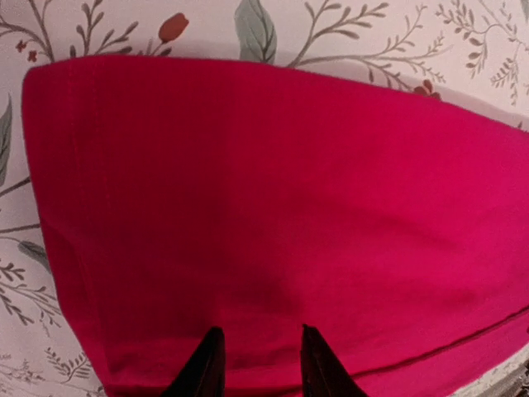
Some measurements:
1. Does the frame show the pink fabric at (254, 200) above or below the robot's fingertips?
Above
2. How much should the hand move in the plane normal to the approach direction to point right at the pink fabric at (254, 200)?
Left: 0.003 m and up: 0.048 m
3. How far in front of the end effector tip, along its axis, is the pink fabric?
0.016 m
